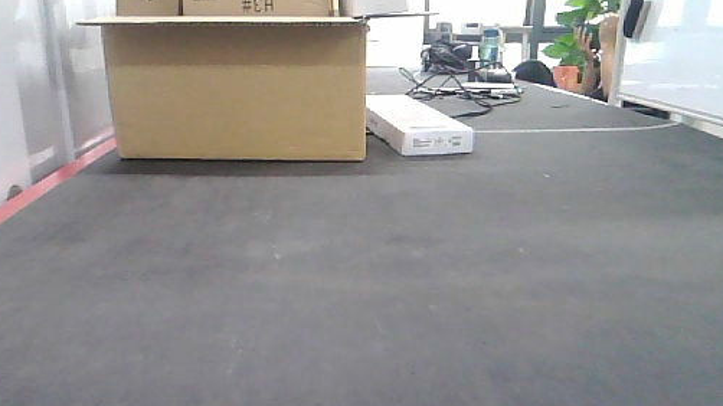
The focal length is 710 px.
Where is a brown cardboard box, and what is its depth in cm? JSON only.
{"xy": [205, 87], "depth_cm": 123.2}
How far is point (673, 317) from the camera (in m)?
0.628
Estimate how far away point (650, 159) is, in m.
1.287
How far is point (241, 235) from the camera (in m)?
0.866
